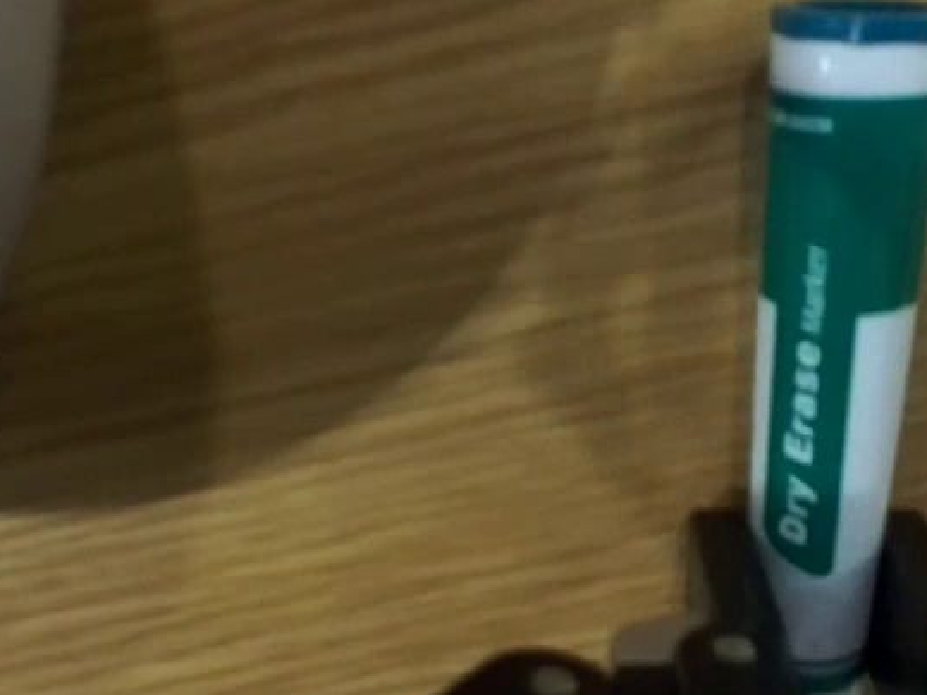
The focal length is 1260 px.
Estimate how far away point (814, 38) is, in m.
0.124
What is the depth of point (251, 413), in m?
0.170
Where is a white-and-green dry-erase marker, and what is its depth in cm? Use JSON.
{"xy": [860, 50], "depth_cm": 12.3}
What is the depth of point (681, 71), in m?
0.151
